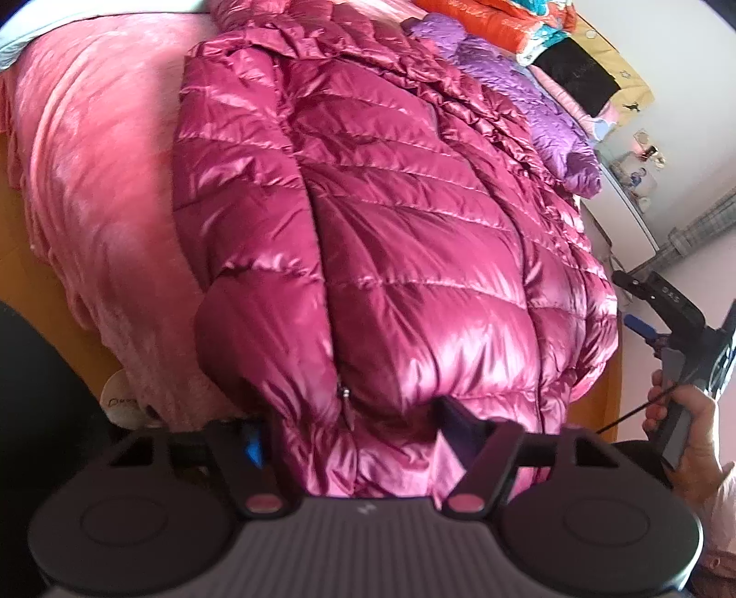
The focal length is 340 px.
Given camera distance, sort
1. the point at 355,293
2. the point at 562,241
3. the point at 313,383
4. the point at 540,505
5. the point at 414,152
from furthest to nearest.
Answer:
the point at 562,241 → the point at 414,152 → the point at 355,293 → the point at 313,383 → the point at 540,505

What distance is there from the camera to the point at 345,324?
5.43 inches

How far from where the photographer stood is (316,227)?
156 millimetres

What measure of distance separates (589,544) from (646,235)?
5.685 feet

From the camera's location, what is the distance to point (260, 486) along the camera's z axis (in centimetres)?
6.6

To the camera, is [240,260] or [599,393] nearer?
[240,260]

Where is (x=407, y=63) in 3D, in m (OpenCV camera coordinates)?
(0.039, -0.248, 0.258)

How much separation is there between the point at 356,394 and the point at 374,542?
8.1 cm

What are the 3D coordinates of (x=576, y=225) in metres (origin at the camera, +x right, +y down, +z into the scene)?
(0.258, -0.120, 0.354)

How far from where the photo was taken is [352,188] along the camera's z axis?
0.580 ft

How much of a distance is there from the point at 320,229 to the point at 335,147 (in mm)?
81

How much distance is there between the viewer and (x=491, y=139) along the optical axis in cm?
34.7

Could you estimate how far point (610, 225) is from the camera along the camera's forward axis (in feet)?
4.102

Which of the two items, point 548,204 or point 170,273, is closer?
point 170,273

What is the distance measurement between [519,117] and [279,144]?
40.2 centimetres

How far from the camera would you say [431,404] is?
0.450ft

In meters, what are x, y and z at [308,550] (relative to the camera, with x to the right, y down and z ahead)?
(-0.010, 0.039, 0.049)

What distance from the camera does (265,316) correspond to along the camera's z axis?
0.394 feet

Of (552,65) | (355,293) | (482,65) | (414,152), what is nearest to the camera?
(355,293)

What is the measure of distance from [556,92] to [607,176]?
0.430m

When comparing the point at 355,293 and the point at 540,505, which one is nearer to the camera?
the point at 540,505

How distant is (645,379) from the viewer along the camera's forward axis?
1065 mm

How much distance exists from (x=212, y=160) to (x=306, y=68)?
6.17 inches
